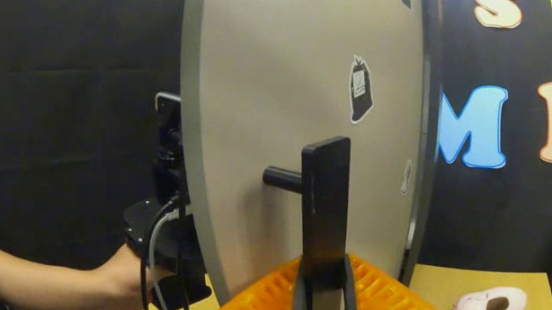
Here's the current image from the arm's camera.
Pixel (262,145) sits 13.0 cm from the camera.
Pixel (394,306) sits 8.9 cm from the camera.
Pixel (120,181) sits 94.3 cm from the camera.
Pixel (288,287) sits 11.9 cm from the camera.
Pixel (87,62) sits 76.6 cm from the camera.
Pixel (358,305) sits 9.7 cm from the camera.
